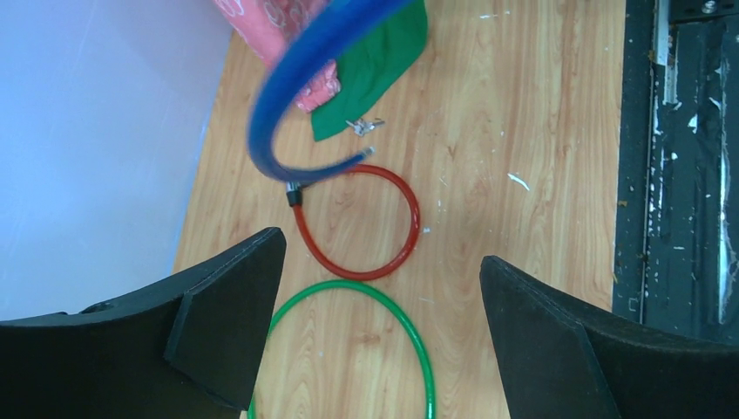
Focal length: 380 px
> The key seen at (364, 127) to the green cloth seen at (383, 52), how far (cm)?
I'd say 12.5 cm.
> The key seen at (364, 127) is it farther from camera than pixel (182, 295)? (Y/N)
Y
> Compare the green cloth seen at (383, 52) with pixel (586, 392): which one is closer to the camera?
The closer one is pixel (586, 392).
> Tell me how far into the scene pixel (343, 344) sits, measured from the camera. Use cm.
Approximately 53.1 cm.
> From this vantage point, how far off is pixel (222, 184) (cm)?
Around 69.7 cm.
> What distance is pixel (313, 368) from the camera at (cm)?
54.2 cm, roughly.
